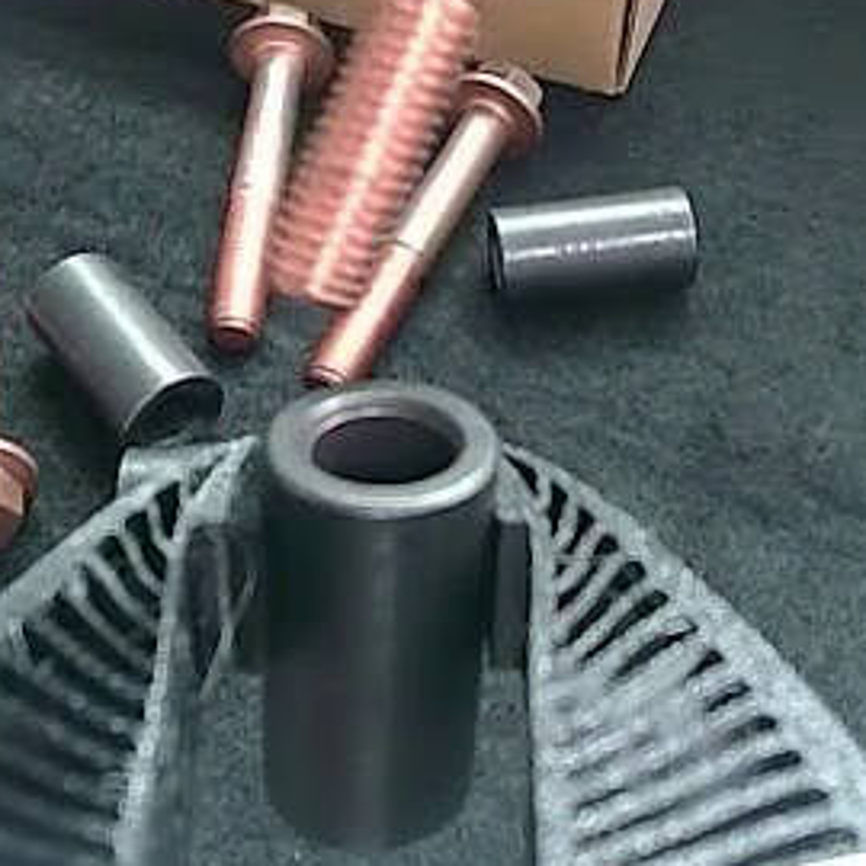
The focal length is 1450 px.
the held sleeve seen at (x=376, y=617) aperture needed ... 1.9 cm
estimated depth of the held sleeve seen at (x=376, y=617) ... 11.5 cm
